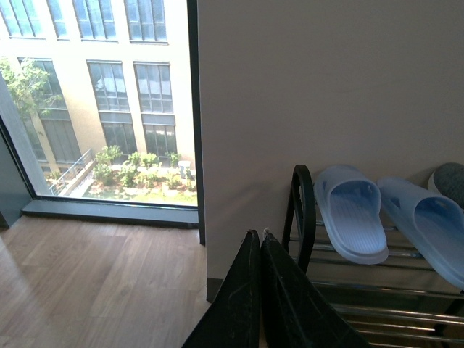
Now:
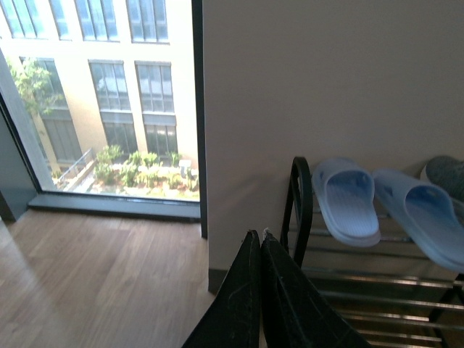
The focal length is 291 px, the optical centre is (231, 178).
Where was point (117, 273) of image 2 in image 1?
[113, 282]
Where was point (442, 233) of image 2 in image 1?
[454, 249]
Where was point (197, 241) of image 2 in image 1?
[195, 248]
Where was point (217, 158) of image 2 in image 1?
[214, 166]
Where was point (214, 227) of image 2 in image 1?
[212, 235]
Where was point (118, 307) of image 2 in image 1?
[114, 318]
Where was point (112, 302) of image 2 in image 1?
[107, 313]
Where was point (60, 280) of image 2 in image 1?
[54, 290]
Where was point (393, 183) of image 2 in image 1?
[400, 193]
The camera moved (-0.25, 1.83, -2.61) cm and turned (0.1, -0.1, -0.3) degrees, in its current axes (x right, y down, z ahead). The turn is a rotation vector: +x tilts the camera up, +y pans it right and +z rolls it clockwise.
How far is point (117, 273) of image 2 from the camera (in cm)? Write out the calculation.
Same point in image 1: (113, 282)
Lens distortion: small
Without the rotation = (113, 282) rotated by (-0.1, 0.1, 0.3) degrees = (113, 282)
Disparity in y = 282 - 273 = 9 px, too small to triangulate
Depth by eye ≈ 87.9 cm
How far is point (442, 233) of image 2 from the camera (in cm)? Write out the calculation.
Same point in image 1: (454, 249)
Lens distortion: small
Without the rotation = (454, 249) rotated by (-0.1, 0.1, 0.3) degrees = (455, 251)
Disparity in y = 251 - 233 = 18 px
Pixels from centre = 251 - 178 = 73 px
Depth = (focal length × move down - pixels from centre × move ahead) / disparity = (291 × 1.83 - 73 × (-2.61)) / 18 = (532.53 - (-190.53)) / 18 = 723.06 / 18 = 40.2 cm
